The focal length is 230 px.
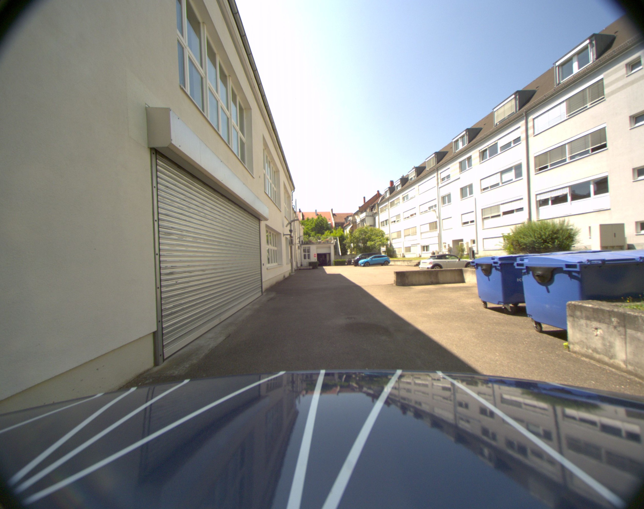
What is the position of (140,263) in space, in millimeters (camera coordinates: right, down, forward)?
(-2523, 83, 3116)

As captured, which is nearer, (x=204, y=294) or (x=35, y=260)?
(x=35, y=260)

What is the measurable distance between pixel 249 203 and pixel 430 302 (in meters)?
6.59

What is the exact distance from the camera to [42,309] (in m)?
2.01

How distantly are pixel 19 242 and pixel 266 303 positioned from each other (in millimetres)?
7044

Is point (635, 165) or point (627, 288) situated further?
point (635, 165)

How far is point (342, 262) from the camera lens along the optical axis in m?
37.1

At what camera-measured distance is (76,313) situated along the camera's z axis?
2285 millimetres

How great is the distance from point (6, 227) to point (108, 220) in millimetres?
904

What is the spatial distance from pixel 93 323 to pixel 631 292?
670cm

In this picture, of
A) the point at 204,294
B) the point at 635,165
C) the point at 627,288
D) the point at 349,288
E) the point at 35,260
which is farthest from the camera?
the point at 635,165

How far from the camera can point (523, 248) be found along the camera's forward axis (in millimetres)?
14552

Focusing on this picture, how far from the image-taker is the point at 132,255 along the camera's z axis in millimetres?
3005

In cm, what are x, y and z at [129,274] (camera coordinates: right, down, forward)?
(-252, 23, 294)

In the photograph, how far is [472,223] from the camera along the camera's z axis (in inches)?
983

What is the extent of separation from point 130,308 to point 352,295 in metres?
7.22

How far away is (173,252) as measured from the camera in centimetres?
388

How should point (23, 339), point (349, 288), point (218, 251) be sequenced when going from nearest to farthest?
point (23, 339) → point (218, 251) → point (349, 288)

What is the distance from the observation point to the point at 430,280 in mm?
10097

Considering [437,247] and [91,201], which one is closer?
[91,201]

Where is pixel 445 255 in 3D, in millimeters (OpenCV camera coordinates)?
(15539, -255, 28657)

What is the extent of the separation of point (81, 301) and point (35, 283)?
435 mm

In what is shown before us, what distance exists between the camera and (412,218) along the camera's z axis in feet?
121
